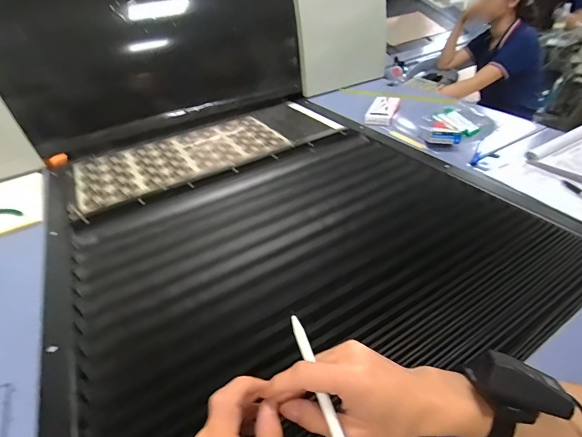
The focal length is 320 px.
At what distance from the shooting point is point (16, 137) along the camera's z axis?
82.4 centimetres

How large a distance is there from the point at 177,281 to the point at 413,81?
4.711 feet

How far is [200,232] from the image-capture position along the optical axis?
59.6 cm

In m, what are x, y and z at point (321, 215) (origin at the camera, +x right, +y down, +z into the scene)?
(0.059, -0.007, 0.616)

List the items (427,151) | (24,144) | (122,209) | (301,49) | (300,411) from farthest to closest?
(301,49)
(24,144)
(427,151)
(122,209)
(300,411)

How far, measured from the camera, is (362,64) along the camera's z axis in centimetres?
117.5

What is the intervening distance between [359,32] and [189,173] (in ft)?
2.72

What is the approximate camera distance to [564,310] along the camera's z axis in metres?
0.42

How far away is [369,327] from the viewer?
0.43 meters

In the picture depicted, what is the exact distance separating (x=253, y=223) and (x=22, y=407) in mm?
399

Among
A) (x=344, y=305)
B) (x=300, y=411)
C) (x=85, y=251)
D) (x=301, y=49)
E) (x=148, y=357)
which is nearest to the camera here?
(x=300, y=411)

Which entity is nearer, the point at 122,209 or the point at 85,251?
the point at 85,251

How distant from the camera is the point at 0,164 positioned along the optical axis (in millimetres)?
811

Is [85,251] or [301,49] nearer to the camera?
[85,251]

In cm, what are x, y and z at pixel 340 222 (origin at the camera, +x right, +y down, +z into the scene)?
(9.2, 0.7, 58.2)

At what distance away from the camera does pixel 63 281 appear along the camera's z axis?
505mm

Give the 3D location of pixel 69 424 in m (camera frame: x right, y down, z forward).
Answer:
(-0.239, 0.223, 0.341)

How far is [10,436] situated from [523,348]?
1.900 feet

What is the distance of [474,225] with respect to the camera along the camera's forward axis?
55.4cm

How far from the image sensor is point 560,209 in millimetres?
548

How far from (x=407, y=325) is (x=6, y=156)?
1022 mm

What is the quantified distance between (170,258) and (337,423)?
407 millimetres

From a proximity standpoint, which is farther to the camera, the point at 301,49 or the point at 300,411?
the point at 301,49
